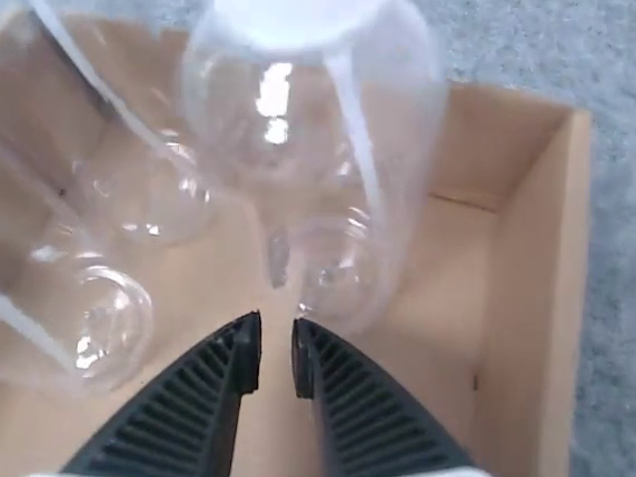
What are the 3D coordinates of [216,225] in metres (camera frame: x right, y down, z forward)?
(-0.037, -0.005, 0.181)

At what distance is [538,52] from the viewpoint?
21.6 centimetres

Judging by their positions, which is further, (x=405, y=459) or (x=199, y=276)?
(x=199, y=276)

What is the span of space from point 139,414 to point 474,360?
0.340 ft

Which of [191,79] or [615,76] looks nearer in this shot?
[191,79]

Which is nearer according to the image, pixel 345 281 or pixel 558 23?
pixel 345 281

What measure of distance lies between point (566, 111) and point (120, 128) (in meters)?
0.159

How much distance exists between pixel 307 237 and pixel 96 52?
94 millimetres

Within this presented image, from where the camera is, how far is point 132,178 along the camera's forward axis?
0.625 ft

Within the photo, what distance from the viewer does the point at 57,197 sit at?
17.9 cm

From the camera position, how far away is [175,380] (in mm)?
100

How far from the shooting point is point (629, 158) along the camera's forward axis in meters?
0.189

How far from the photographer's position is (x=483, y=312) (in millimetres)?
162

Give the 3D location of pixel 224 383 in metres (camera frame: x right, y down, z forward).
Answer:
(-0.019, 0.029, 0.101)

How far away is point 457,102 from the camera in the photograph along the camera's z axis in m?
0.143

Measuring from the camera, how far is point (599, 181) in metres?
0.185

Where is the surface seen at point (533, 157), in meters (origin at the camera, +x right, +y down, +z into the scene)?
(0.064, -0.024, 0.150)

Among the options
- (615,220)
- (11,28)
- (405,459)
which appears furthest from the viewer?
(615,220)

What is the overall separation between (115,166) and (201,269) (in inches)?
2.29

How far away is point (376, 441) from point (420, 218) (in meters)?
0.101

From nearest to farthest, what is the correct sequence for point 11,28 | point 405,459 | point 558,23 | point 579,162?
point 405,459, point 579,162, point 11,28, point 558,23

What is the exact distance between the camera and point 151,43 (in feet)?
0.517

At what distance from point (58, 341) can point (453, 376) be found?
4.96 inches
